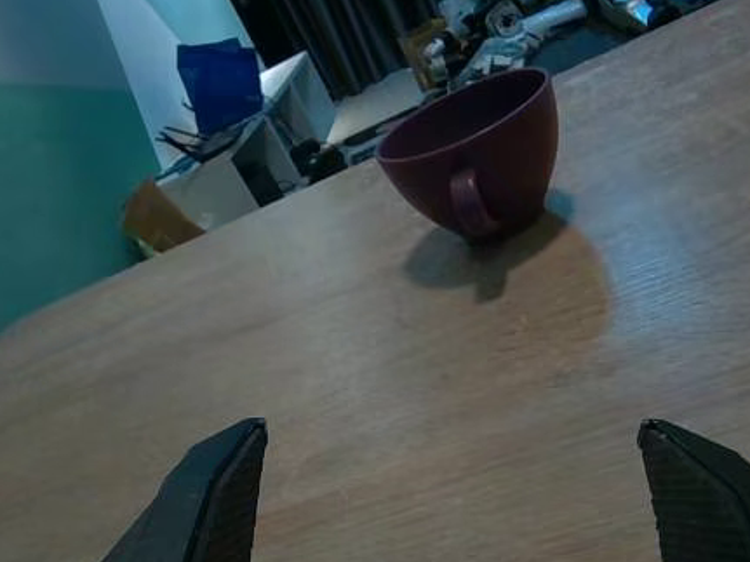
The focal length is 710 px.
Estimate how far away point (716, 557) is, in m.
0.083
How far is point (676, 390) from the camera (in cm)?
22.7
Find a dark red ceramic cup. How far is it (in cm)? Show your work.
Location: (470, 159)
Edge pixels: (405, 198), (557, 129)
Size in the image = sqrt((557 - 405)^2 + (198 - 129)^2) = 167 px
Physical size: about 8.1 cm
Depth = focal length * physical size / size in the image = 710 * 8.1 / 167 = 34.4 cm
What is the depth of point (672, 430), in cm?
10.6
